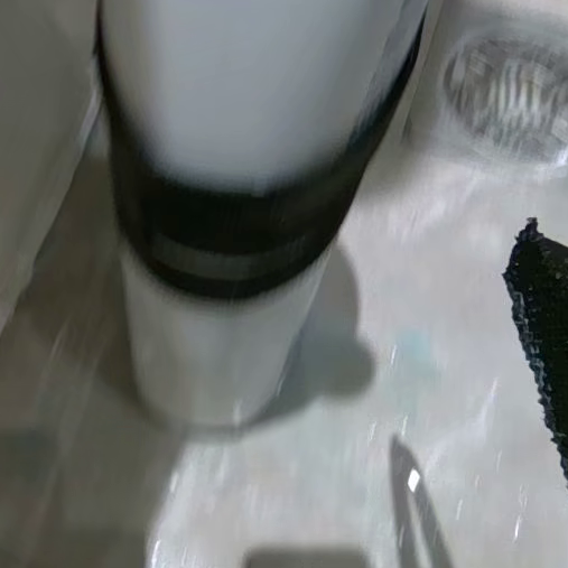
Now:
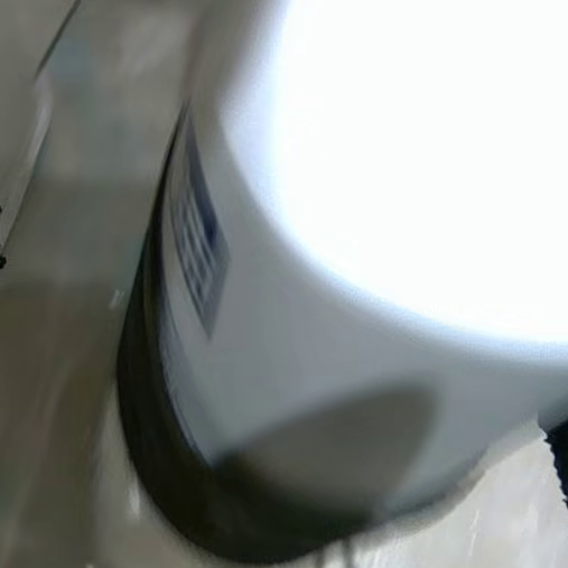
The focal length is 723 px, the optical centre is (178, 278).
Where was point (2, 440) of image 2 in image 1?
[46, 406]
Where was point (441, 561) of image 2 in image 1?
[482, 538]
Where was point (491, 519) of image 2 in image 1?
[540, 497]
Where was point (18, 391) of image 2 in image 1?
[62, 360]
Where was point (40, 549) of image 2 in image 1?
[77, 507]
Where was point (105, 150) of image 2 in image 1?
hidden
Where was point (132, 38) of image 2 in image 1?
hidden
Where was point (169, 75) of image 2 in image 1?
hidden
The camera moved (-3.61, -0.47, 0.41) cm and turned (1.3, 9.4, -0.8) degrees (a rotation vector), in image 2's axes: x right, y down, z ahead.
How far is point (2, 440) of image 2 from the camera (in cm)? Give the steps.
Same point in image 1: (46, 406)
Lens distortion: small
With the camera's turn undone = (46, 406) rotated by (-1.3, -9.4, 0.8) degrees = (-84, 426)
Disparity in x = -84 - 2 = -86 px
Pixels from centre = -84 - 178 = -262 px
Depth = (focal length × move right - pixels from centre × move ahead) / disparity = (723 × (-3.61) - (-262) × 0.41) / (-86) = (-2610.03 - (-107.42)) / (-86) = -2502.61 / (-86) = 29.1 cm
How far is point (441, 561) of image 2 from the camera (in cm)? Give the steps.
Same point in image 1: (482, 538)
Lens distortion: small
With the camera's turn undone = (482, 538) rotated by (-1.3, -9.4, 0.8) degrees = (349, 546)
Disparity in x = 349 - 441 = -92 px
Pixels from centre = 349 - 178 = 171 px
Depth = (focal length × move right - pixels from centre × move ahead) / disparity = (723 × (-3.61) - 171 × 0.41) / (-92) = (-2610.03 - 70.11) / (-92) = -2680.14 / (-92) = 29.1 cm
